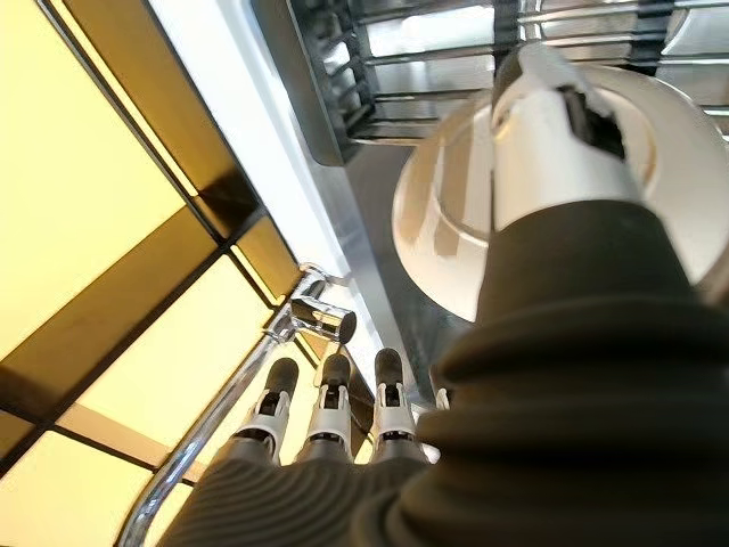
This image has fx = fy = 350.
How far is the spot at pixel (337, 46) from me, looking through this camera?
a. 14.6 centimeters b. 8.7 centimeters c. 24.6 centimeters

c

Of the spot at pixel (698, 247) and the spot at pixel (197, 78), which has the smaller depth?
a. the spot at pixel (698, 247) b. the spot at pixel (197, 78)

a

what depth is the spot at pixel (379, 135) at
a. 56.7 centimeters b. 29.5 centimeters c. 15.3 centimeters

b

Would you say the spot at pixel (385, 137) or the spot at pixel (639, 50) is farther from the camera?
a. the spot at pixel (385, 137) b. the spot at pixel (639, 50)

a

